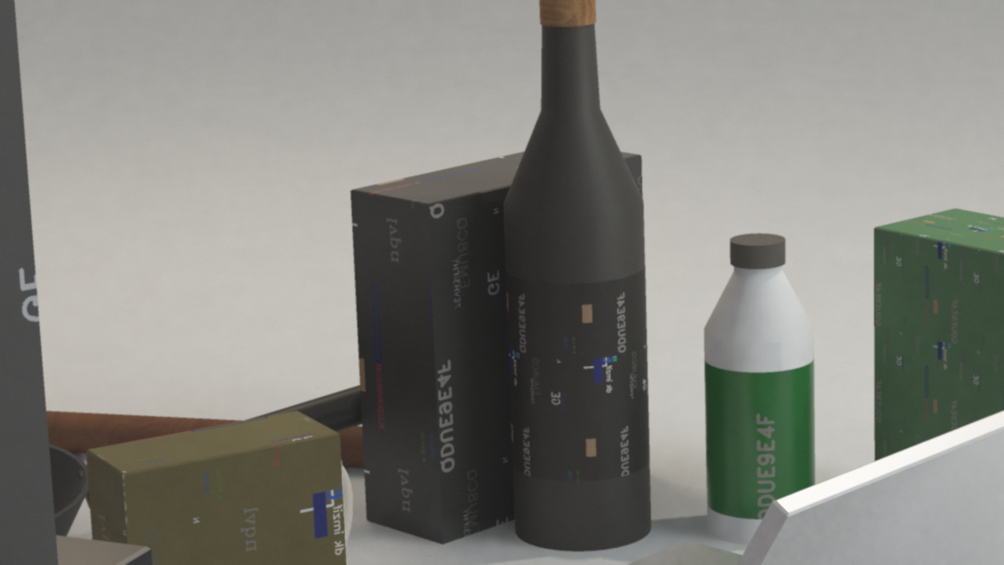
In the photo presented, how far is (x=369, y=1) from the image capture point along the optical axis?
144.52 inches

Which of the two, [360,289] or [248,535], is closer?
[248,535]

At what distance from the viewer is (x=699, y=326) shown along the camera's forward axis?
6.417 feet

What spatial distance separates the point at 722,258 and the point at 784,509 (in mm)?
1203

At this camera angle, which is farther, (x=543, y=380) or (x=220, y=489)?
(x=543, y=380)

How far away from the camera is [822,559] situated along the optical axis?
1.008 meters

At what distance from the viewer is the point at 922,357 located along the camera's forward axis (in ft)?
4.852

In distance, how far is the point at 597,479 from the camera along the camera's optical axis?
148.8 centimetres

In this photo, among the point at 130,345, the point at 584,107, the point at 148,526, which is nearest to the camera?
the point at 148,526

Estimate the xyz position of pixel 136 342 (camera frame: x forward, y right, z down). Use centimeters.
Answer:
(196.7, -26.2, 4.3)

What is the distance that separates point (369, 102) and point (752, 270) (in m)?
1.466

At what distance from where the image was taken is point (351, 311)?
79.97 inches

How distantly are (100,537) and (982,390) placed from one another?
21.94 inches

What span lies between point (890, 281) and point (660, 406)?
307 mm

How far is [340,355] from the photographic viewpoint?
1913 mm

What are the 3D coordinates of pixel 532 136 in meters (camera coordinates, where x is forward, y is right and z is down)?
(1.475, 0.017, -0.078)

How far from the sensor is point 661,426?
5.642 ft

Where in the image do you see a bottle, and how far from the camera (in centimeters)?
(576, 311), 146.5 centimeters
